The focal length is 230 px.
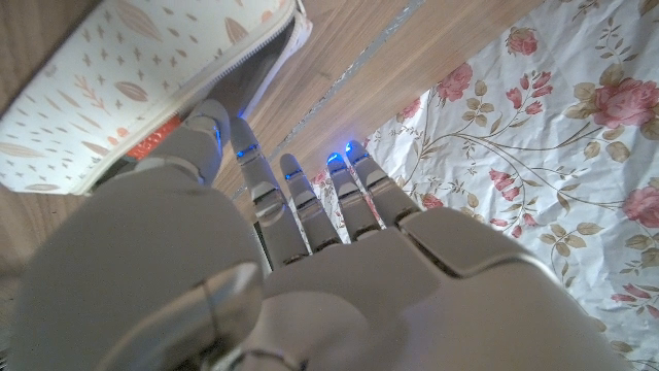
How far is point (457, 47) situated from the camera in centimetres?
33.3

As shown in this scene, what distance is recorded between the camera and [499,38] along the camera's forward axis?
36.8 centimetres

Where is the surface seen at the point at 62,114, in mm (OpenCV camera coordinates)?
(-133, -35, 117)

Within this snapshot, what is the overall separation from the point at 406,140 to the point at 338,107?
230 mm

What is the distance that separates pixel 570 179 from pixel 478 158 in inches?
4.67

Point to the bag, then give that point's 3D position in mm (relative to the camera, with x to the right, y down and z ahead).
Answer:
(124,71), at (-93, -51, 108)

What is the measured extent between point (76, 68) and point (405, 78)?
348 mm

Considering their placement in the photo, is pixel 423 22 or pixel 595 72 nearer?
pixel 423 22

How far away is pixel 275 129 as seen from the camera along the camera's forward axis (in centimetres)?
28.6

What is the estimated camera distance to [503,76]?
368 millimetres

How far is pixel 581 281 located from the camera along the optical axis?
353 millimetres

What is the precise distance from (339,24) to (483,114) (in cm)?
33.1

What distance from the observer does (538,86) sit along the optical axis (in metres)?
0.344

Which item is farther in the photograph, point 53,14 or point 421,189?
point 421,189

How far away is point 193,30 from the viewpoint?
106 mm

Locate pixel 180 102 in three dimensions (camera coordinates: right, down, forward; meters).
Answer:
(-0.074, -0.042, 0.119)

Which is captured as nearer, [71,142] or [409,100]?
[71,142]

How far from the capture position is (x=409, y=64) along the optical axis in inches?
11.99
